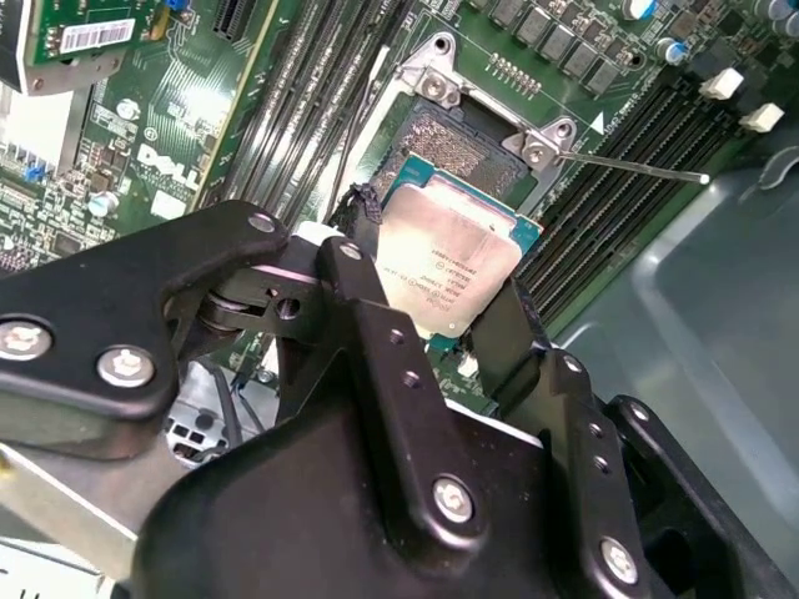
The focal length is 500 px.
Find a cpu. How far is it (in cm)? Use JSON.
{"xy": [452, 256], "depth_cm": 14.8}
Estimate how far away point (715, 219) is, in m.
0.195
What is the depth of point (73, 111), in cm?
18.9
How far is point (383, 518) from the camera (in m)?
0.064
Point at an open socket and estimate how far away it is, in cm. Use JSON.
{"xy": [461, 140], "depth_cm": 19.2}
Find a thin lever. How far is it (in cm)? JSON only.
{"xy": [637, 166], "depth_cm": 14.7}
